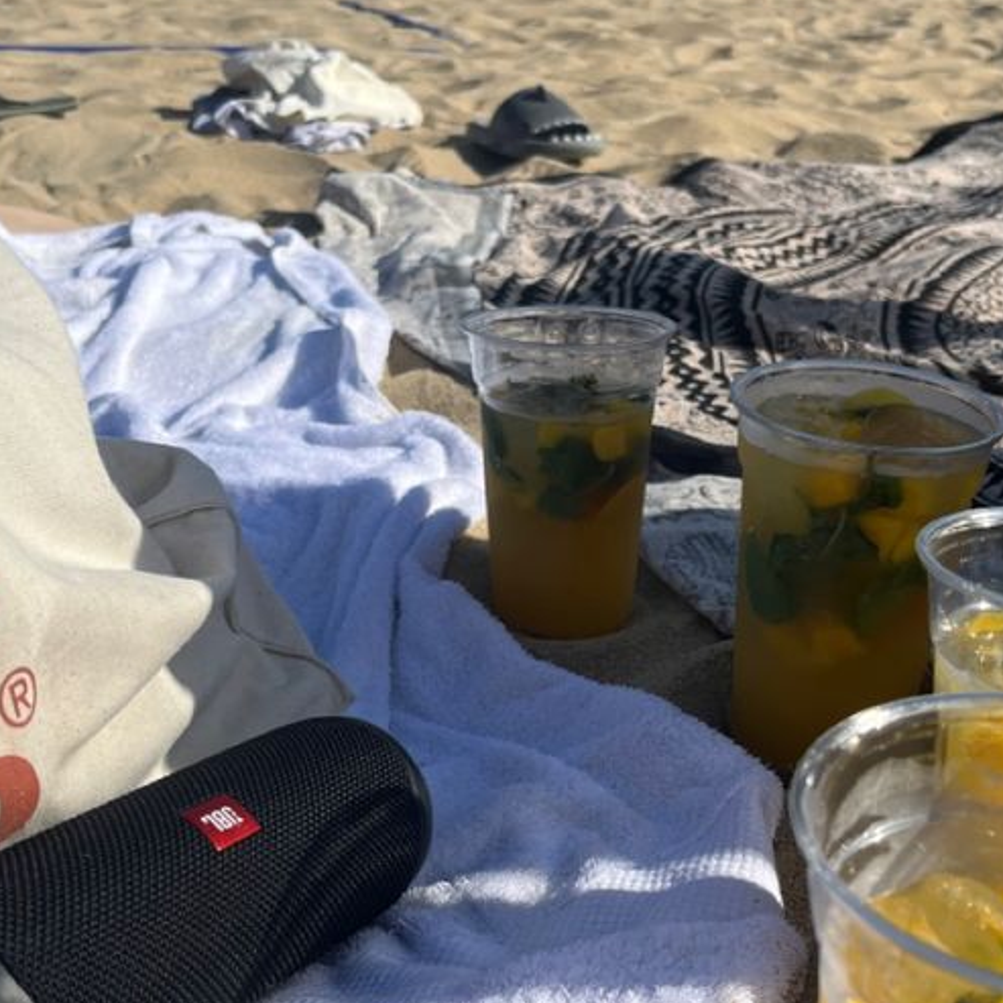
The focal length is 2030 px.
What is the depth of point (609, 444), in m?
0.69
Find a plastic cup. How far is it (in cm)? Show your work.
Position in the image: (843, 538)
Endpoints: (782, 765), (883, 367)
Apparent span = sqrt((883 - 782)**2 + (765 - 367)**2) = 411 px
Real span ~ 12.7 cm
Distance = focal length * real span / apparent span = 2030 * 12.7 / 411 = 62.7 cm
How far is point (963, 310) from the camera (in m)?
0.93
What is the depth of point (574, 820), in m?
0.61
